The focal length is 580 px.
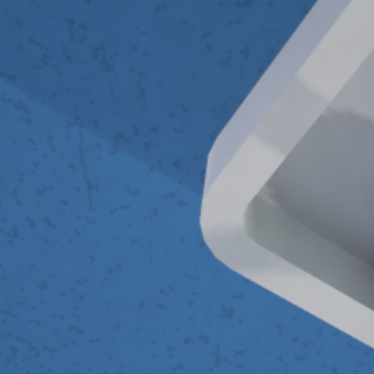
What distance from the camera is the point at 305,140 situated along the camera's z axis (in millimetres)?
122

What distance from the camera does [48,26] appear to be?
11.8 cm

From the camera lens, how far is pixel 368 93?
0.379ft

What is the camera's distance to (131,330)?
15.6 centimetres

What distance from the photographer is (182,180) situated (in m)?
0.133

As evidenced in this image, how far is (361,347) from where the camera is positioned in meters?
0.153

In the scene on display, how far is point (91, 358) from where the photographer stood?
0.162 meters

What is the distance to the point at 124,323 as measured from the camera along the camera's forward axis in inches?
6.11

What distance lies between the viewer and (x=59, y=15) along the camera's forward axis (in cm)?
11.7
